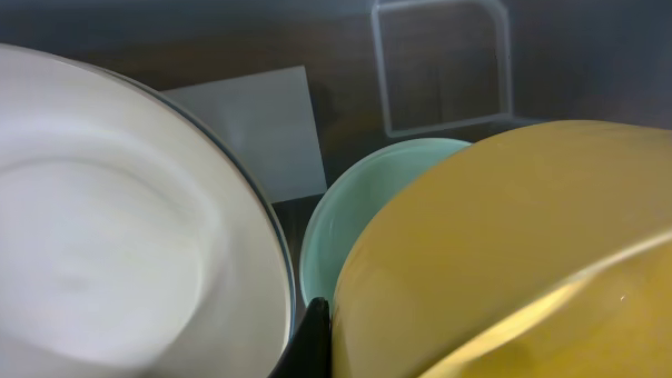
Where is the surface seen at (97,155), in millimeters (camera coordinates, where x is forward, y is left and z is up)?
(167, 111, 16)

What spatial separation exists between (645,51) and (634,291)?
0.197m

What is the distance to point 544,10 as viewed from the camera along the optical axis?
0.681 feet

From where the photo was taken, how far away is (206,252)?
0.620 feet

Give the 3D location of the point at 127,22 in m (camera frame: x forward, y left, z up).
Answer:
(0.184, 0.107, 0.085)

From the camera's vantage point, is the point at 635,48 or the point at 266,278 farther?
the point at 635,48

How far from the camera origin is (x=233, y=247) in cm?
17.9

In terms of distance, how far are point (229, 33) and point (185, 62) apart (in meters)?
0.028

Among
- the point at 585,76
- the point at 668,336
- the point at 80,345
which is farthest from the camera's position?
the point at 585,76

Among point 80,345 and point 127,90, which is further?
point 80,345

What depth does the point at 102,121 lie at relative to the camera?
0.150 m

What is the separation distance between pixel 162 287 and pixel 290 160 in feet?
0.317

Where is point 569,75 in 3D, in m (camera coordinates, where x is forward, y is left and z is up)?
(0.217, -0.142, 0.070)

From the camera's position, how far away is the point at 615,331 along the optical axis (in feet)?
0.327

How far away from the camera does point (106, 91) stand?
13.1cm

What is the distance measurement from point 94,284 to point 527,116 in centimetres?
26.2

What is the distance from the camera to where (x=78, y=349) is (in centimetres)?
18.8

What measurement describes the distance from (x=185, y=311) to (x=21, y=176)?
0.101 meters

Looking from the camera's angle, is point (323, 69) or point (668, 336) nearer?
point (668, 336)

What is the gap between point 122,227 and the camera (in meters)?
0.182

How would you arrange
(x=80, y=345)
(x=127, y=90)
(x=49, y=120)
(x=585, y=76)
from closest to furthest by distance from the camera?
(x=127, y=90) → (x=49, y=120) → (x=80, y=345) → (x=585, y=76)

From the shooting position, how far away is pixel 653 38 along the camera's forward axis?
21.9 centimetres

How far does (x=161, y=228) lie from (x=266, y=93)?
0.090 m
